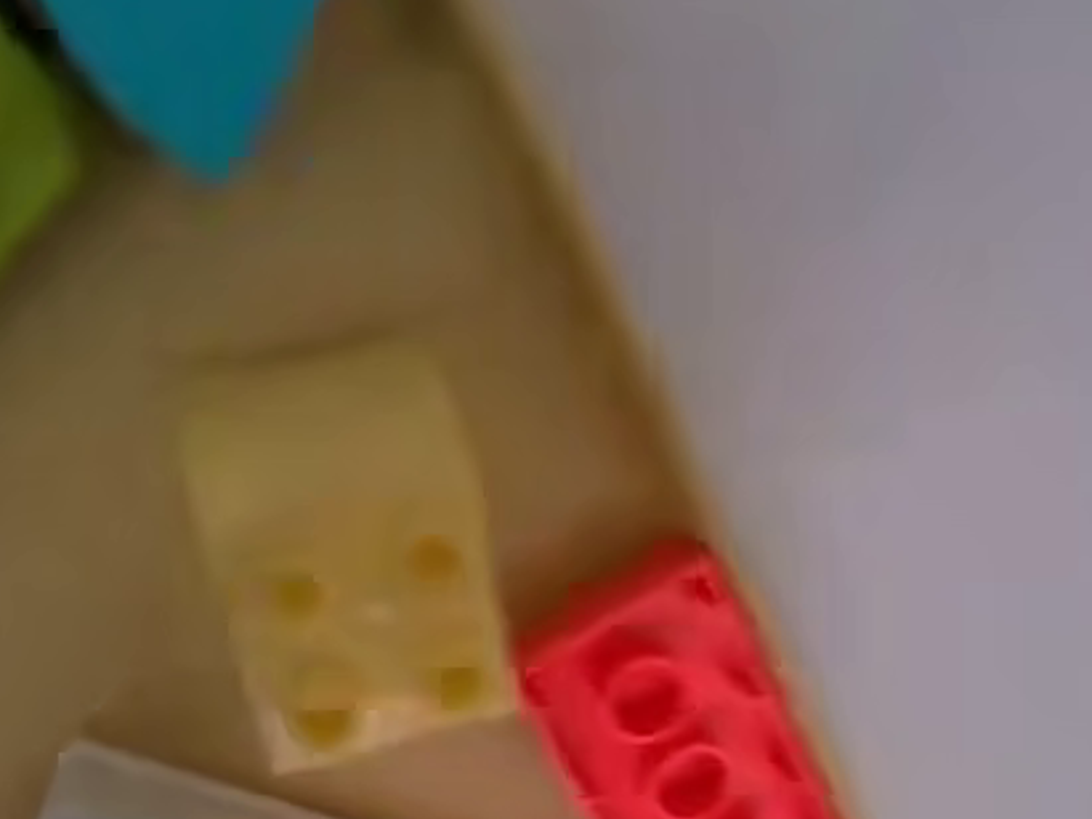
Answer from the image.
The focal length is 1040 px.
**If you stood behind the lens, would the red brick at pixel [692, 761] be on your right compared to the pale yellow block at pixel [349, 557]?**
Yes.

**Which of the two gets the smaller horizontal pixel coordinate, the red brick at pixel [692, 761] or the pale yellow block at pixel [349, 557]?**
The pale yellow block.

